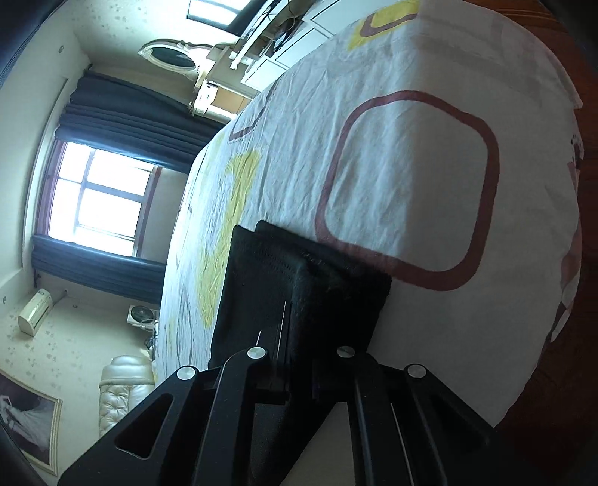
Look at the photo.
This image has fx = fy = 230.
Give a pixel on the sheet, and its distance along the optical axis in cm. (411, 168), 9.8 cm
